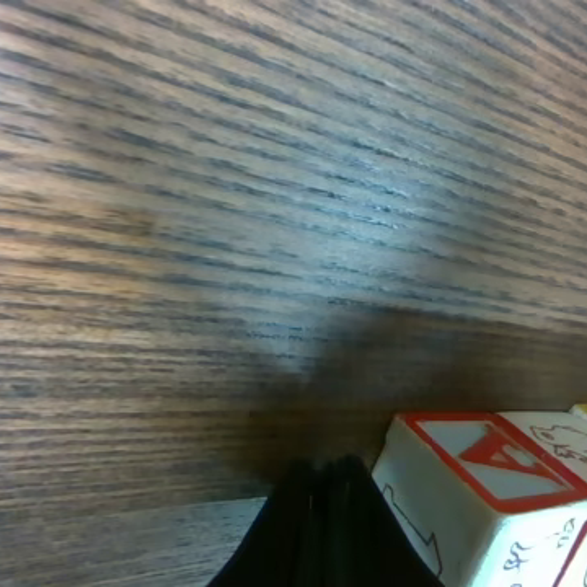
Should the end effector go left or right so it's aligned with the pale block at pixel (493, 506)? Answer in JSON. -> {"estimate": "right"}
